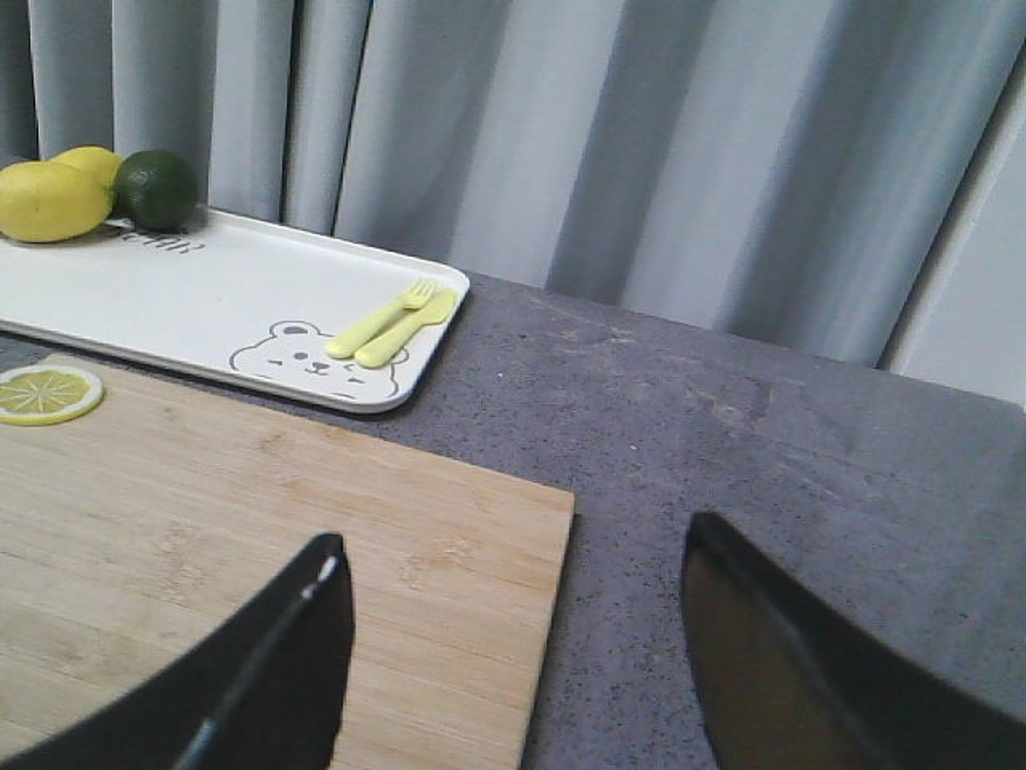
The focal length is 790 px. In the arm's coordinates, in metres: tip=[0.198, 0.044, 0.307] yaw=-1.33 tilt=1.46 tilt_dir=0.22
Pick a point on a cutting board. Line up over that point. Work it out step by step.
Cutting board: at (151, 509)
Going straight down, the gripper lands: below the image
Error right in the image: about -0.150 m
Error up in the image: about 0.214 m
Image right, in the arm's axes = (cos(yaw), sin(yaw)) = (cos(-1.33), sin(-1.33)) = (0.238, -0.971)
Image up, in the arm's axes = (-sin(yaw), cos(yaw)) = (0.971, 0.238)
Move = error right * image right + error up * image up = -0.150 * (0.238, -0.971) + 0.214 * (0.971, 0.238) = (0.172, 0.197) m
New position = tip + move = (0.198, 0.044) + (0.172, 0.197) = (0.370, 0.241) m
Length of the move = sqrt(0.172^2 + 0.197^2) = 0.262 m
Already lined up (within 0.02 m)? 0.262 >= 0.02, so no
